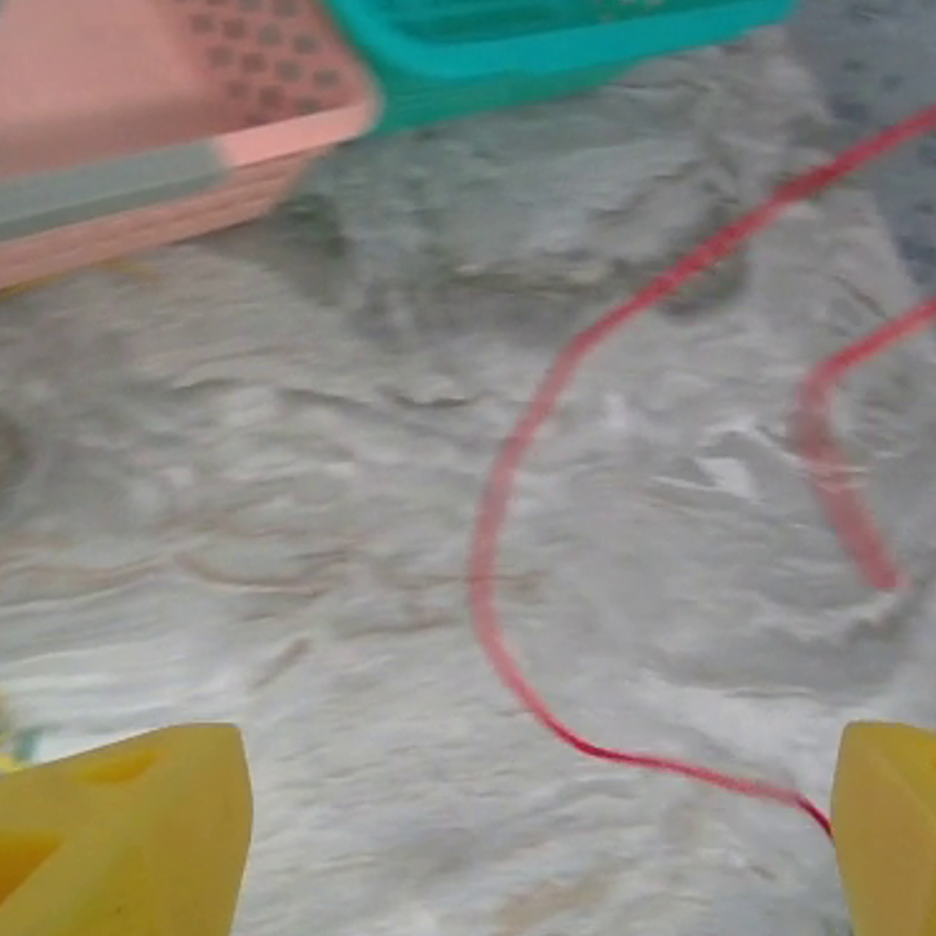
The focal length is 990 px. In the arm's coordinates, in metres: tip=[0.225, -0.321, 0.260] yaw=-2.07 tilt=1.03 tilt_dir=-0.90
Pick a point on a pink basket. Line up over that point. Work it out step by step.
Pink basket: at (171, 74)
Spot straight below the gripper: (76, 856)
Offset right in the picture ≈ -0.022 m, after correcting for the viewing angle (in raw pixels, the point is right of the landing spot)
Offset up in the picture ≈ 0.276 m
Picture right, in the arm's axes = (cos(yaw), sin(yaw)) = (cos(-2.07), sin(-2.07)) = (-0.479, -0.878)
Picture up, in the arm's axes = (-sin(yaw), cos(yaw)) = (0.878, -0.479)
Move = offset right × picture right + offset up × picture up = -0.022 × (-0.479, -0.878) + 0.276 × (0.878, -0.479) = (0.253, -0.113) m
Target = tip + move = (0.225, -0.321) + (0.253, -0.113) = (0.478, -0.434) m
Distance to move = √(0.253² + (-0.113)²) = 0.277 m
Lined up before moving (within 0.02 m)? 0.277 ≥ 0.02, so no
